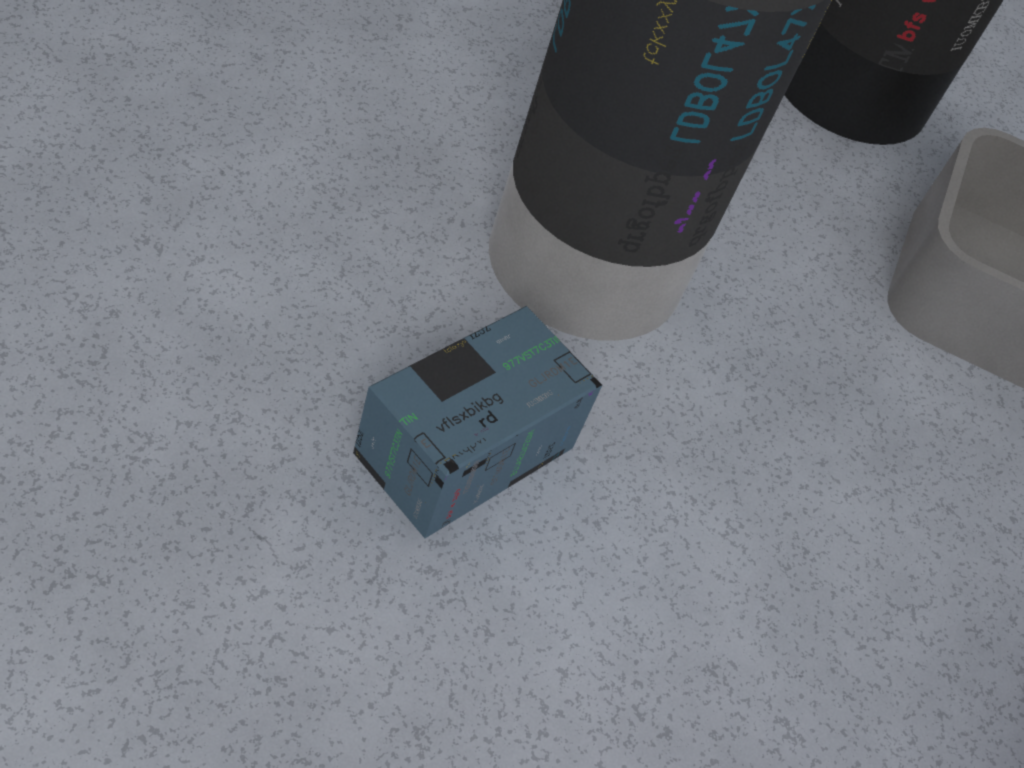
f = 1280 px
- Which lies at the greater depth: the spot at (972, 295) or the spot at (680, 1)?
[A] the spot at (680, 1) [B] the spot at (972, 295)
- [B] the spot at (972, 295)
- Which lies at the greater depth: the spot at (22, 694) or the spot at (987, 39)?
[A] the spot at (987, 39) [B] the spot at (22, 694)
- [A] the spot at (987, 39)
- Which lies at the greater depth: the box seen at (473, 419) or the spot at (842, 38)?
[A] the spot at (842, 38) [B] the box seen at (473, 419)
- [A] the spot at (842, 38)
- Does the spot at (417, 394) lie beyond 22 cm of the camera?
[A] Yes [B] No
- [A] Yes
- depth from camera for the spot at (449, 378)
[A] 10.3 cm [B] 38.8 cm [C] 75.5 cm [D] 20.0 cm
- [B] 38.8 cm
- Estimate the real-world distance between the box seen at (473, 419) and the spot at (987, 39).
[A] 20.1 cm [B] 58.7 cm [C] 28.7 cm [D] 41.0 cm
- [D] 41.0 cm
